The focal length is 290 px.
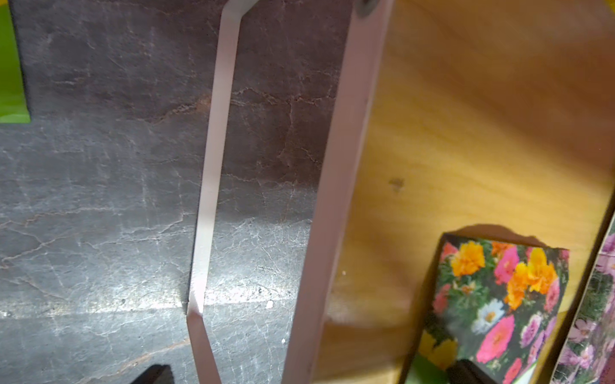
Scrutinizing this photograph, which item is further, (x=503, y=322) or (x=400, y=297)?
(x=503, y=322)

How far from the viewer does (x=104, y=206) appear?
7.06 inches

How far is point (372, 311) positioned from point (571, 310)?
5.96 inches

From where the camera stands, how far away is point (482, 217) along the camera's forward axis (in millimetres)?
89

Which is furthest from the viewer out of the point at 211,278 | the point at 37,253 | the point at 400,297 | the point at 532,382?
the point at 211,278

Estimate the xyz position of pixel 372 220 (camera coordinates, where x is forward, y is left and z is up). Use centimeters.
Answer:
(6.8, -1.5, -0.6)

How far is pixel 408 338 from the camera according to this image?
8.4cm

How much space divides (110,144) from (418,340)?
188 mm

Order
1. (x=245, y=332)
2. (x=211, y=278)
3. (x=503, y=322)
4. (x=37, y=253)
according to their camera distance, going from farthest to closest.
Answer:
1. (x=245, y=332)
2. (x=211, y=278)
3. (x=37, y=253)
4. (x=503, y=322)

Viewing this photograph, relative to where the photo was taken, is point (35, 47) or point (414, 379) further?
point (35, 47)

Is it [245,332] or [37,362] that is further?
[245,332]

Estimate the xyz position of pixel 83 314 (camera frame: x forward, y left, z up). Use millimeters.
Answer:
(184, 145, -75)

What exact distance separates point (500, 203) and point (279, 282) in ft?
0.646

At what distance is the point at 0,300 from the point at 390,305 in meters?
0.218

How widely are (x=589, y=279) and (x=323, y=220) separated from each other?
17.2cm

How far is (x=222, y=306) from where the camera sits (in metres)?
0.231

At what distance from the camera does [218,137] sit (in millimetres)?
203

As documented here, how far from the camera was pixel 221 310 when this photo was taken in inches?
9.08

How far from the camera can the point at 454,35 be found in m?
0.068

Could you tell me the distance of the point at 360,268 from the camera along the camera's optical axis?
69mm

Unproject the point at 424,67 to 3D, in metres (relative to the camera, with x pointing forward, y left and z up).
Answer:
(0.066, -0.026, 0.026)

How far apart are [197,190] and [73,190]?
6.8cm

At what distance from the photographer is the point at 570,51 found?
0.311 feet
